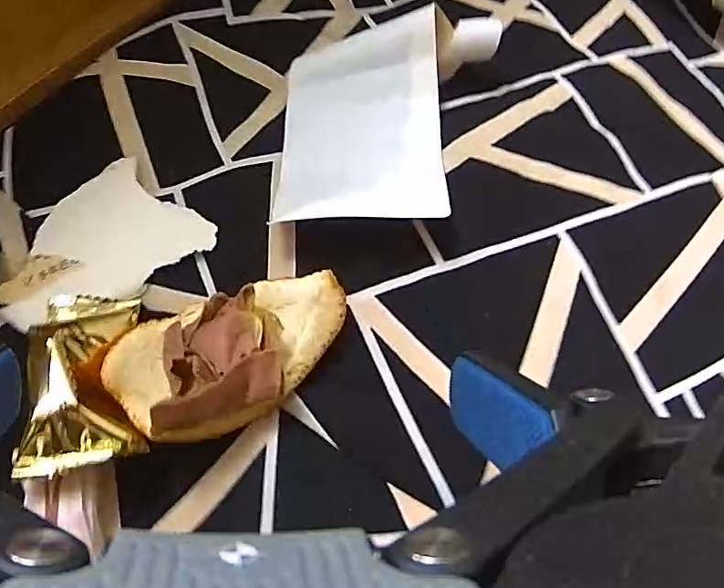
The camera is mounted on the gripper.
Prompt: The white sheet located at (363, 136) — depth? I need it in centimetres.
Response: 25.1 cm

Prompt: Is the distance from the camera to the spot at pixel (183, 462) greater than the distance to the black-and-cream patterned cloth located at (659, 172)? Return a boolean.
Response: false

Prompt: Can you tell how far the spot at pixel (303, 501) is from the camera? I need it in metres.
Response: 0.187 m

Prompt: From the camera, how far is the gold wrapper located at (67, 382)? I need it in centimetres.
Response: 17.9 cm

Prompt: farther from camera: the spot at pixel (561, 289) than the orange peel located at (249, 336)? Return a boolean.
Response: true

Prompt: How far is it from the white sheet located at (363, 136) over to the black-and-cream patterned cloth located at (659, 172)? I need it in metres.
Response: 0.120 m

